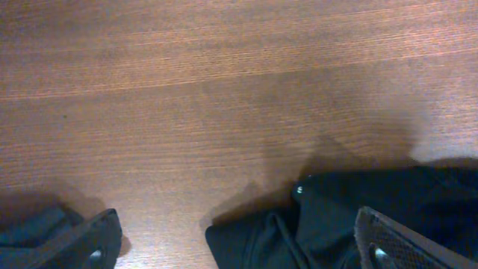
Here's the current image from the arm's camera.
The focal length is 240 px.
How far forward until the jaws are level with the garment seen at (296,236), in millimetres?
It's 109 millimetres.
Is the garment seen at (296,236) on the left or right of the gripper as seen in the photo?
Going by the photo, right.
